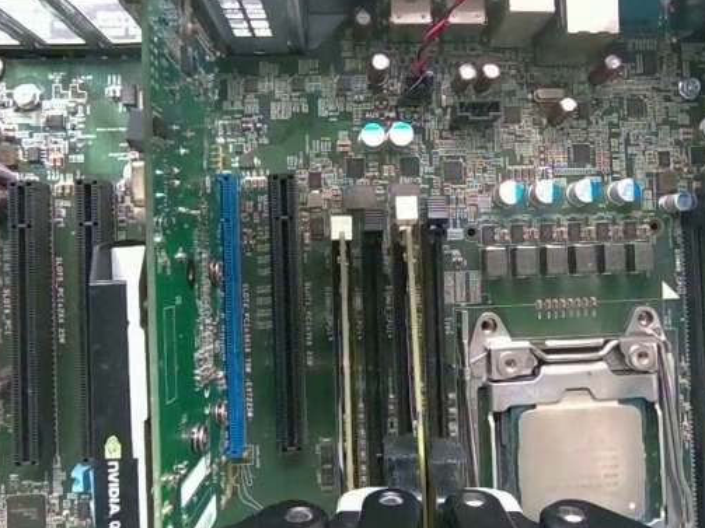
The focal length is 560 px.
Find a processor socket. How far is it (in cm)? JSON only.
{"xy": [578, 443], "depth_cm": 18.5}
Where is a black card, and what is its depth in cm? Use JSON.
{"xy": [115, 395], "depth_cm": 11.5}
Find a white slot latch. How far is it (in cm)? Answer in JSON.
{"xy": [405, 205], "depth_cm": 17.2}
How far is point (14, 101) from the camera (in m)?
0.182
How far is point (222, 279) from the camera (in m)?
0.172
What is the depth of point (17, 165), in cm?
18.2
